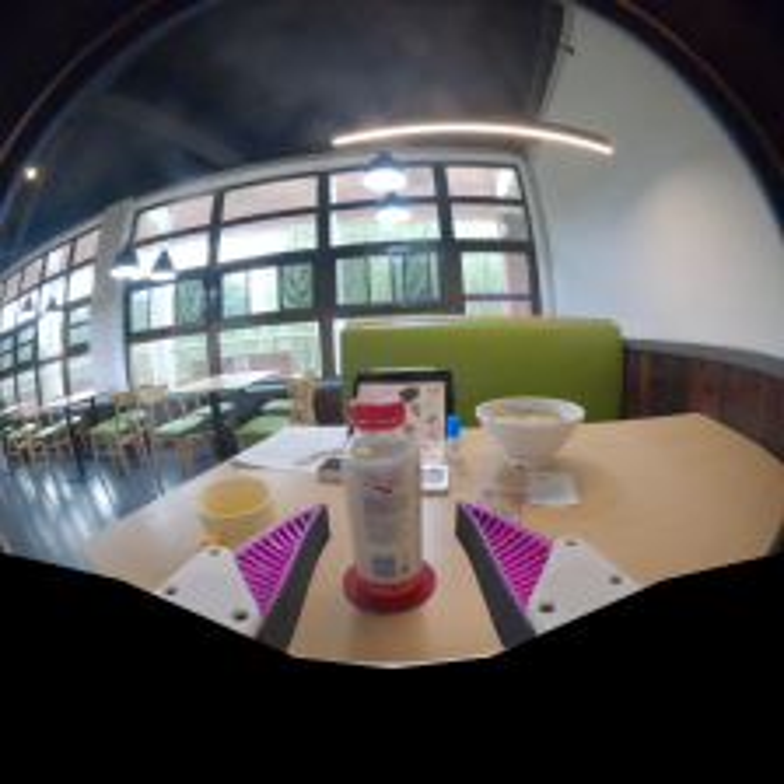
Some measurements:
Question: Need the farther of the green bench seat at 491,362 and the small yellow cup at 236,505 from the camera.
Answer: green bench seat

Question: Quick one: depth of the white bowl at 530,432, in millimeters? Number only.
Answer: 421

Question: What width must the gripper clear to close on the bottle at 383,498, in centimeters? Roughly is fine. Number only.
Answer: 5

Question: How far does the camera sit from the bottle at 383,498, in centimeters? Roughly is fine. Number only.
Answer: 19

